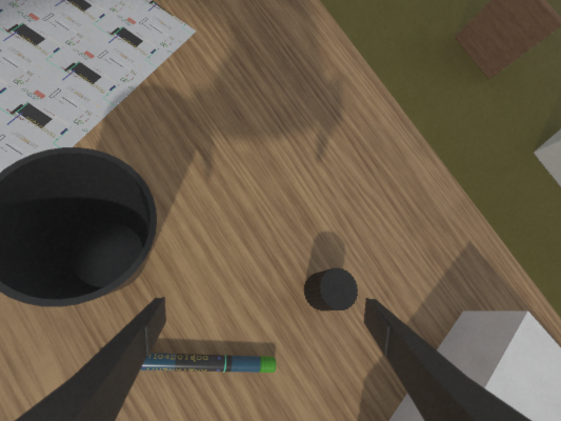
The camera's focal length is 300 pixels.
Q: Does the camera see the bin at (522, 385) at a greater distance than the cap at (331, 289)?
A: yep
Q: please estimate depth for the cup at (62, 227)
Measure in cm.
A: 17.8 centimetres
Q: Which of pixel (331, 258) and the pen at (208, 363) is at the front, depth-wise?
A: the pen at (208, 363)
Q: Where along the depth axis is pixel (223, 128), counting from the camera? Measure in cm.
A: 26.7 centimetres
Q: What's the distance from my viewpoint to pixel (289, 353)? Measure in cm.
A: 22.5 centimetres
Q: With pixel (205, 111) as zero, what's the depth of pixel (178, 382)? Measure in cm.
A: -7.1 centimetres
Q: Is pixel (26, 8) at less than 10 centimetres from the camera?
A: nope
